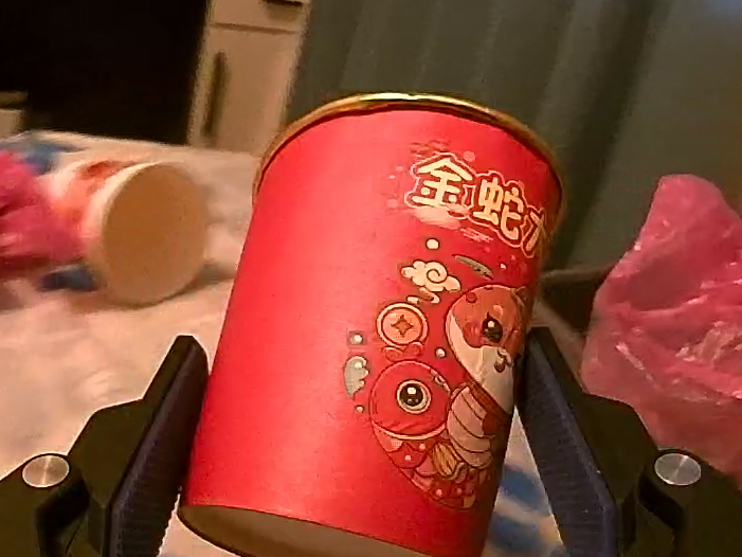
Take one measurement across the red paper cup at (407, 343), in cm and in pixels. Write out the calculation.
True size ≈ 4.8 cm
Opposite edges: (229, 302), (516, 368)
Size in pixels = sqrt((516 - 229)^2 + (368 - 302)^2) = 294 px
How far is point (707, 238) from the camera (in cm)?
19.7
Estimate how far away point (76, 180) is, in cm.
31.1
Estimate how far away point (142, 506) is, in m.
0.075
